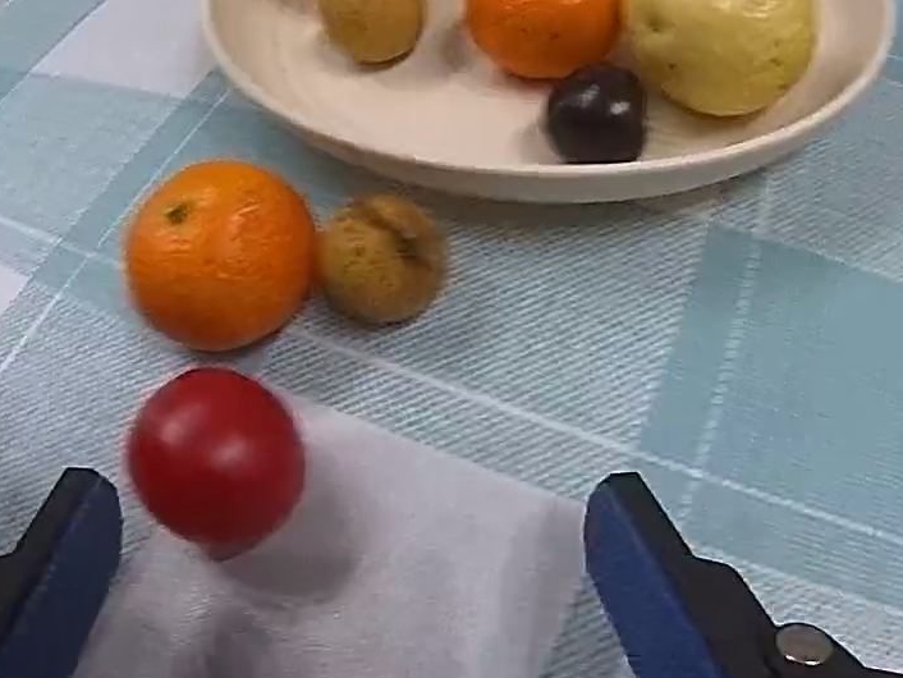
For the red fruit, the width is 1.3 inches.
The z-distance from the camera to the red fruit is 5.1 inches.
